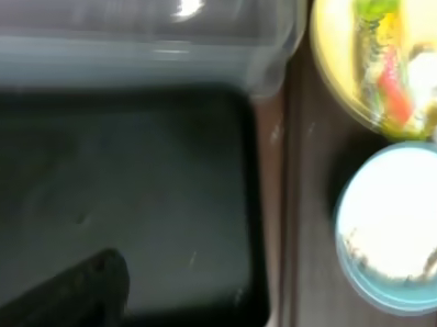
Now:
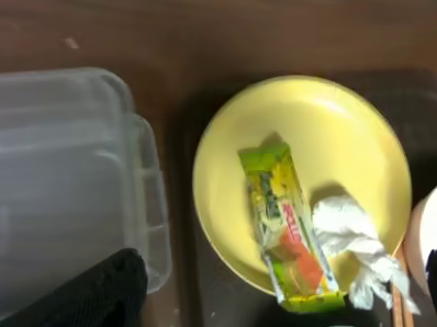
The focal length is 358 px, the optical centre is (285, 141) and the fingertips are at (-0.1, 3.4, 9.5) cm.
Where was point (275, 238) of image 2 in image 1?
[374, 78]
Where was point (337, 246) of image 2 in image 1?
[428, 94]
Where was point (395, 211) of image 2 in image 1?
out of view
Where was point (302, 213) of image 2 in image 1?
[401, 61]
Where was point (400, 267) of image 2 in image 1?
out of view
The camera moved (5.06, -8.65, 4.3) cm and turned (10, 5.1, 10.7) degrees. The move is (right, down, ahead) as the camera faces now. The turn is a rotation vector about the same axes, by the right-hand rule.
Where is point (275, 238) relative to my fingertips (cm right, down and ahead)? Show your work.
In image 1: (374, 78)
Lens distortion: small
Corrected for the turn = (374, 78) rotated by (-10, -5.1, -10.7) degrees = (333, 129)
Disparity in y = 129 - 238 = -109 px
Pixels from centre = 129 - 141 = -12 px
Depth = (focal length × move down - pixels from centre × move ahead) / disparity = (358 × (-8.65) - (-12) × 4.3) / (-109) = (-3096.7 - (-51.6)) / (-109) = -3045.1 / (-109) = 27.9 cm
Right of the camera = (x - centre x) × depth / focal length = (275 - 285) × 27.9 / 358 = -0.8 cm
Down from the camera = (y - centre y) × depth / focal length = (238 - 141) × 27.9 / 358 = 7.6 cm
Offset = (right, down, depth) - fingertips = (-0.8, 7.6, 27.9) - (-0.1, 3.4, 9.5) = (-0.7, 4.2, 18.4) cm
Between the fingers? no
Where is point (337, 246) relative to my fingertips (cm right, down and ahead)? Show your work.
In image 1: (428, 94)
Lens distortion: small
Corrected for the turn = (428, 94) rotated by (-10, -5.1, -10.7) degrees = (386, 135)
Disparity in y = 135 - 246 = -111 px
Pixels from centre = 135 - 141 = -6 px
Depth = (focal length × move down - pixels from centre × move ahead) / disparity = (358 × (-8.65) - (-6) × 4.3) / (-111) = (-3096.7 - (-25.8)) / (-111) = -3070.9 / (-111) = 27.7 cm
Right of the camera = (x - centre x) × depth / focal length = (337 - 285) × 27.7 / 358 = 4.0 cm
Down from the camera = (y - centre y) × depth / focal length = (246 - 141) × 27.7 / 358 = 8.1 cm
Offset = (right, down, depth) - fingertips = (4.0, 8.1, 27.7) - (-0.1, 3.4, 9.5) = (4.1, 4.7, 18.2) cm
Between the fingers? no
